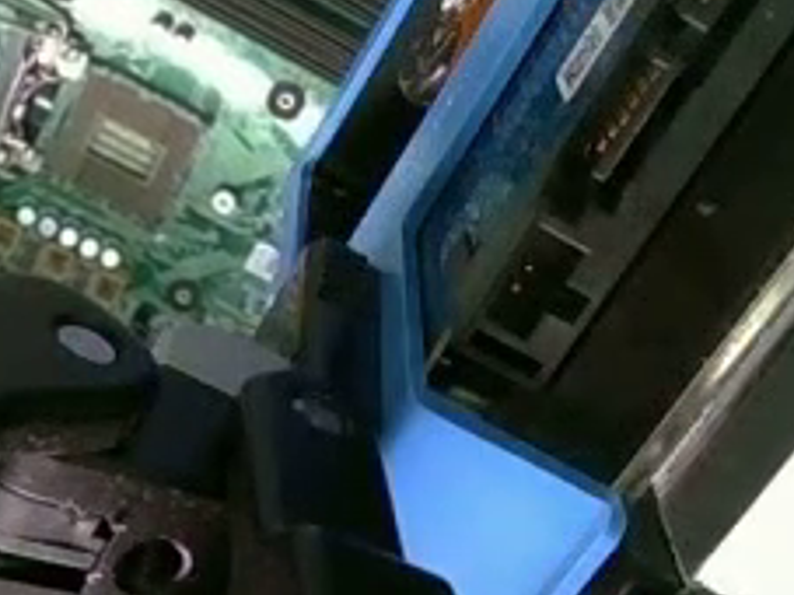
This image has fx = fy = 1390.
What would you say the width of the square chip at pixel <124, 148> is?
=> 1.7 inches
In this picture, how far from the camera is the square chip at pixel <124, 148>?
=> 17.2 inches
